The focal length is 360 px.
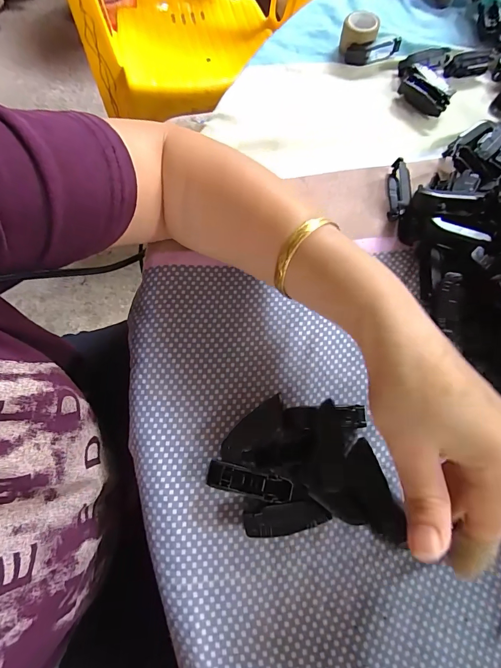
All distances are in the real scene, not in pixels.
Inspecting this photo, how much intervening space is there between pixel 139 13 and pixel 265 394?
129.0 centimetres

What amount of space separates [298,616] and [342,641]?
2.9 centimetres

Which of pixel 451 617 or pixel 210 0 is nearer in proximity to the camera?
pixel 451 617

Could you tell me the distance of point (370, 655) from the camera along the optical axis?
217mm

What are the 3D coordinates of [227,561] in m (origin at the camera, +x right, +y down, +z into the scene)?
(-0.015, 0.146, 0.231)

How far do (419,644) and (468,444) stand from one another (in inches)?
6.11

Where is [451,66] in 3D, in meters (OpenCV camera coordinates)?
(0.202, -0.269, 0.361)

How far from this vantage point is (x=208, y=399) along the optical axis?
0.853 ft

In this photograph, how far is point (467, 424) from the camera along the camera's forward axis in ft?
0.520

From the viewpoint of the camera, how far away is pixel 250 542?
0.771 feet

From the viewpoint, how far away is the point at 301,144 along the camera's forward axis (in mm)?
337

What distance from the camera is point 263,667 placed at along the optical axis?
0.215 meters

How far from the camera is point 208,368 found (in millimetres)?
266

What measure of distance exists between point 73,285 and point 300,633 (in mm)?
1128

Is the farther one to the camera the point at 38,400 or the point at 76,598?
the point at 76,598

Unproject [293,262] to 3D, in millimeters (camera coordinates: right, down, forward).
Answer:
(24, -41, 204)

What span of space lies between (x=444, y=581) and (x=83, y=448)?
259mm

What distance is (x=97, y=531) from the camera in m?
0.272

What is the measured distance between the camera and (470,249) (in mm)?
274

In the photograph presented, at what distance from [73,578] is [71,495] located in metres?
0.050

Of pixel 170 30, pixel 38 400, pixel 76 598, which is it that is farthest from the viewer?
pixel 170 30

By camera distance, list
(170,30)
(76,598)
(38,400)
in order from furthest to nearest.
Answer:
(170,30) > (76,598) > (38,400)

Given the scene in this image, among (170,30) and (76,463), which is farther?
(170,30)
